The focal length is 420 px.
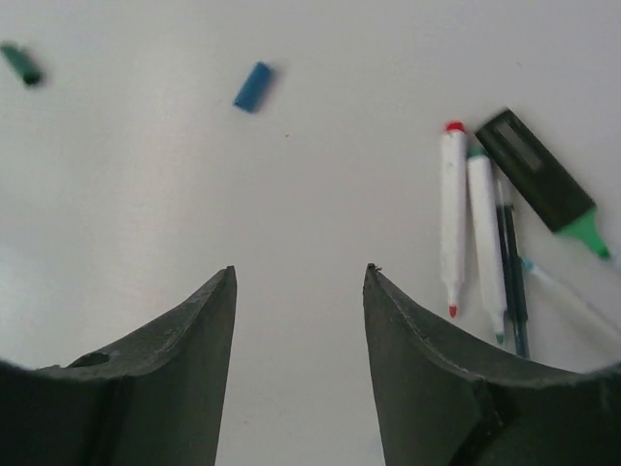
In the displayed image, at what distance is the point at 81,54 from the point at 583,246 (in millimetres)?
340

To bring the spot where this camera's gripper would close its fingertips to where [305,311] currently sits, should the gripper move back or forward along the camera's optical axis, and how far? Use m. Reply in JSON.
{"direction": "forward", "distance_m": 0.101}

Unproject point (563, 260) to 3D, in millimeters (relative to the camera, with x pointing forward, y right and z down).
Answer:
(238, 143, 16)

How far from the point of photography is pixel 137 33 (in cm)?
27.8

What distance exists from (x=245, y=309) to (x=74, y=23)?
0.751 feet

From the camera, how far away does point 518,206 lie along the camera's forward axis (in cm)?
24.2

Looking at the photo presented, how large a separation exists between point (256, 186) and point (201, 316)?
6.57 inches

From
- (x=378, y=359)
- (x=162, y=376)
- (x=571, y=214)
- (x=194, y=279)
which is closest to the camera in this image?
(x=162, y=376)

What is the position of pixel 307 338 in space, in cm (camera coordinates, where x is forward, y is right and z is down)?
(24.9, -0.2, 6.3)

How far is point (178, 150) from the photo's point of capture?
0.878ft

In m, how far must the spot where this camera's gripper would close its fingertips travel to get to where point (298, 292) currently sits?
0.105

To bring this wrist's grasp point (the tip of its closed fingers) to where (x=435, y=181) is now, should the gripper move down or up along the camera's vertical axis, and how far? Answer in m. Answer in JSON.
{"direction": "up", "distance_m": 0.048}

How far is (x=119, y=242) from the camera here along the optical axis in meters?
0.266

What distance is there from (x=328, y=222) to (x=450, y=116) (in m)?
0.097

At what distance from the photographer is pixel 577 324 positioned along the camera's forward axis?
9.21 inches

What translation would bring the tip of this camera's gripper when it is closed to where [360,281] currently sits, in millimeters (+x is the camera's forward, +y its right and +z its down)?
(100, 33, 12)

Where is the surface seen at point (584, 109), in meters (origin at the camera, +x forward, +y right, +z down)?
(0.245, 0.160, -0.072)

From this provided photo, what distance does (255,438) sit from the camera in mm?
247

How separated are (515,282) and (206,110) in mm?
213

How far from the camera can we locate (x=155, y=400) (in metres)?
0.068

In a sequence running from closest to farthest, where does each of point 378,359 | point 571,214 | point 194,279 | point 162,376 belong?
point 162,376 < point 378,359 < point 571,214 < point 194,279

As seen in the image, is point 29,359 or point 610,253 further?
point 29,359

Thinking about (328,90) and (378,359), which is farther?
(328,90)

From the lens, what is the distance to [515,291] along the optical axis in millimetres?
233

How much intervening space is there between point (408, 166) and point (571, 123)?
0.097m

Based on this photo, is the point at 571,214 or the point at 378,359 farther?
the point at 571,214

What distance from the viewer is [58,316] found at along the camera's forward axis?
0.266 metres
